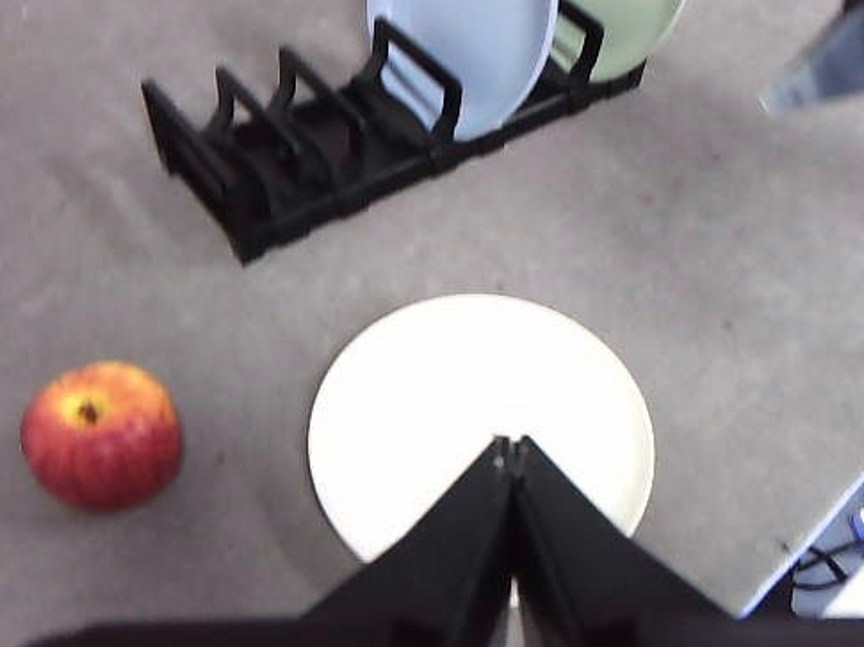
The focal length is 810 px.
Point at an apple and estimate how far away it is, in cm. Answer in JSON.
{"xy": [100, 432], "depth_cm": 40.3}
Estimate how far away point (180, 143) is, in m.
0.567
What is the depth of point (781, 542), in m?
0.481
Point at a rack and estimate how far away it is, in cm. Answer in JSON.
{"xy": [307, 163], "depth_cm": 59.1}
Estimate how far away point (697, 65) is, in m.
0.780
